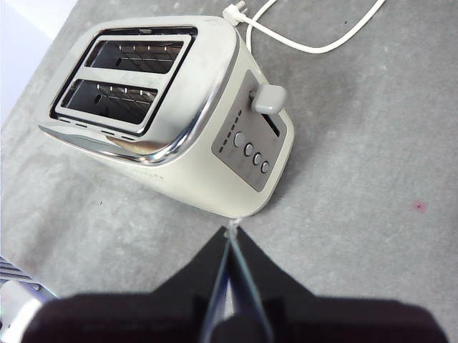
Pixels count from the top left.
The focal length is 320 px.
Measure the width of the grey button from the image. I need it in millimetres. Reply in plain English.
A gripper closing on the grey button needs an opening of about 29 millimetres.
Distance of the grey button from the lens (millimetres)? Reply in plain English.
The picture puts the grey button at a depth of 287 millimetres.
